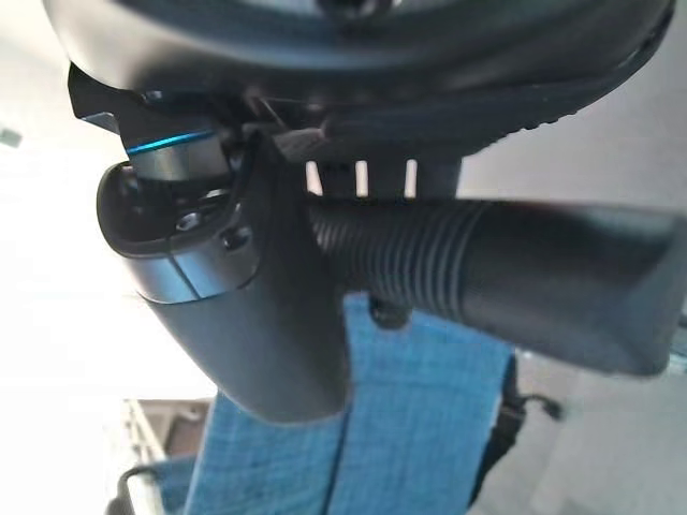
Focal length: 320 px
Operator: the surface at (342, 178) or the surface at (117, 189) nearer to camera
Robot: The surface at (117, 189)
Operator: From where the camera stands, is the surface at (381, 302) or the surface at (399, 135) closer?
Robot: The surface at (399, 135)
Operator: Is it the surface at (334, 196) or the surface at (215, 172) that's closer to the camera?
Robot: The surface at (215, 172)
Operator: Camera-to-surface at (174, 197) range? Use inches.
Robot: 2.6 in
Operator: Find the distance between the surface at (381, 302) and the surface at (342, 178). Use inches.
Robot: 1.7 in
